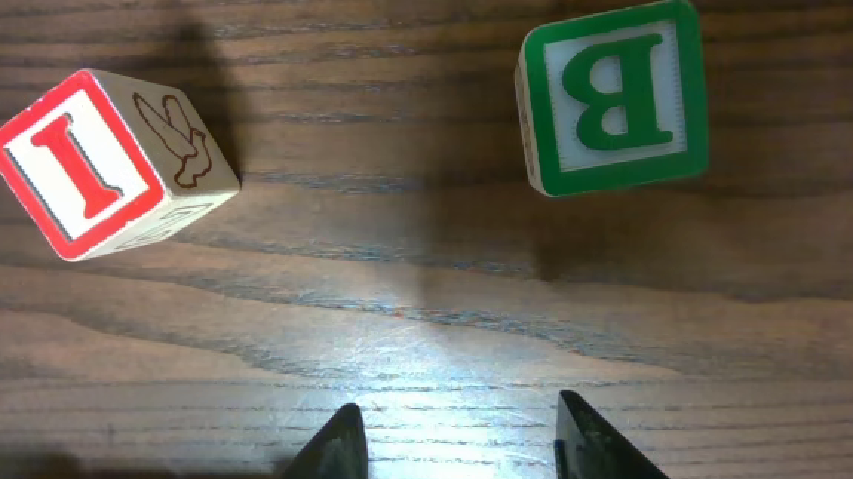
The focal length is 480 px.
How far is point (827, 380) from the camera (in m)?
0.123
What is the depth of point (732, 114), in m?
0.113
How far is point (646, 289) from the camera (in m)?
0.122
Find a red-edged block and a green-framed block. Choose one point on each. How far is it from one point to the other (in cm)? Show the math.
Red-edged block: pixel (106, 156), depth ≈ 9.6 cm
Green-framed block: pixel (610, 68), depth ≈ 8.5 cm
Gap across the image ≈ 9.8 cm
Depth gap = 9.6 - 8.5 = 1.1 cm
Straight-line distance = sqrt(gap across the image^2 + depth gap^2) = sqrt(9.8^2 + 1.1^2) = 9.9 cm
